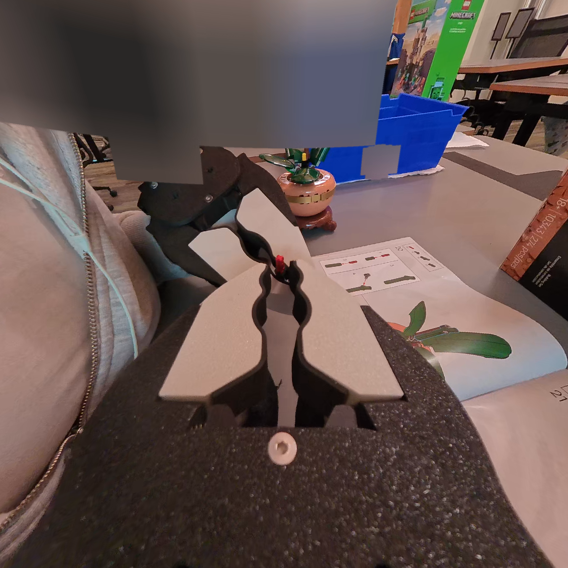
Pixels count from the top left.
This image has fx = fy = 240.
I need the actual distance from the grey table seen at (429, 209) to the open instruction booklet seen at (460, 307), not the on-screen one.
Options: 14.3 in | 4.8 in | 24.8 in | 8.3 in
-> 8.3 in
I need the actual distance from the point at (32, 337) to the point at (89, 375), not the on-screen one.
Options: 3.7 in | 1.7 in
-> 1.7 in
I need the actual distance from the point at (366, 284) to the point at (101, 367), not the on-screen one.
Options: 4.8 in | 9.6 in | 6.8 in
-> 9.6 in
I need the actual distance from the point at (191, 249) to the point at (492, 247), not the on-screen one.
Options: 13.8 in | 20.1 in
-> 13.8 in
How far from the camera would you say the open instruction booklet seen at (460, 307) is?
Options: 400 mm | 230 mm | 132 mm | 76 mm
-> 230 mm
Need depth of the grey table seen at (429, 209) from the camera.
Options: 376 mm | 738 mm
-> 376 mm
